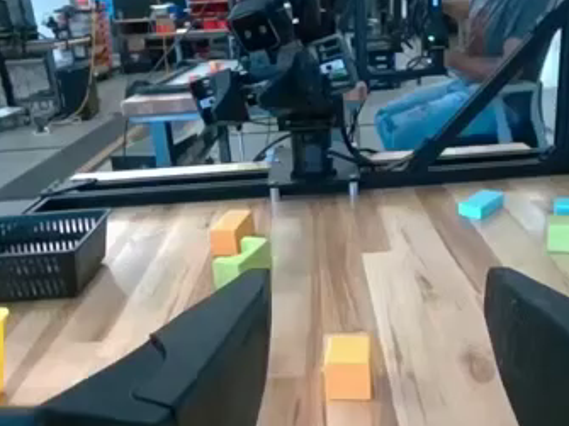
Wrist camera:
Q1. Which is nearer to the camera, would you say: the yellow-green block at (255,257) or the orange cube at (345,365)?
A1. orange cube

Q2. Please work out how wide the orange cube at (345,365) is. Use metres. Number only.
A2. 0.030

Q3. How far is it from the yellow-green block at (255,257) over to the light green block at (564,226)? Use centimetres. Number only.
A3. 30.5

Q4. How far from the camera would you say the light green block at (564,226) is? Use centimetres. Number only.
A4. 54.4

